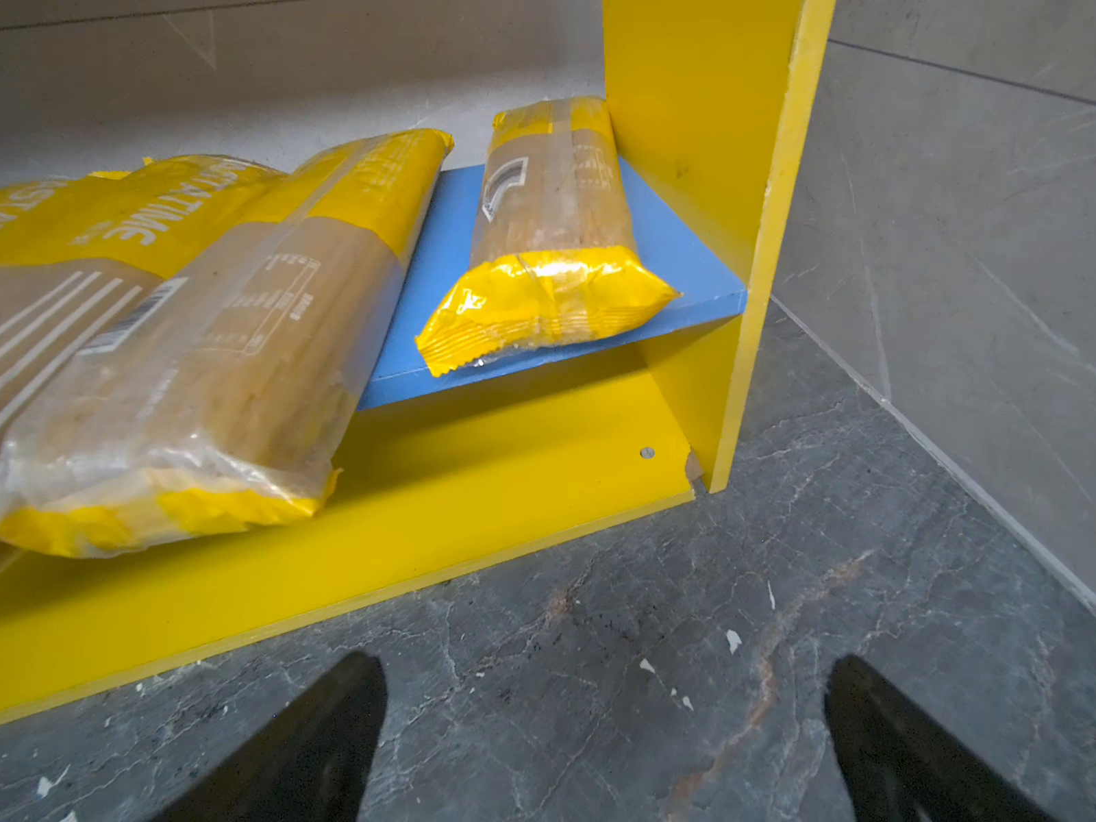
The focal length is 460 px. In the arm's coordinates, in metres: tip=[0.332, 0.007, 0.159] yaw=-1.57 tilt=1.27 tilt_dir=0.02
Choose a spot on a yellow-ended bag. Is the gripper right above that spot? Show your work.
Yellow-ended bag: at (179, 438)
Where the gripper would land: (618, 801)
Error right in the image ≈ -0.098 m
Error up in the image ≈ 0.042 m
Image right, in the arm's axes = (cos(yaw), sin(yaw)) = (cos(-1.57), sin(-1.57)) = (0.001, -1.000)
Image up, in the arm's axes = (-sin(yaw), cos(yaw)) = (1.000, 0.001)
Move = error right × image right + error up × image up = -0.098 × (0.001, -1.000) + 0.042 × (1.000, 0.001) = (0.042, 0.098) m
Target = tip + move = (0.332, 0.007) + (0.042, 0.098) = (0.374, 0.105) m
Distance to move = √(0.042² + 0.098²) = 0.107 m
Lined up (within 0.02 m)? 0.107 ≥ 0.02, so no
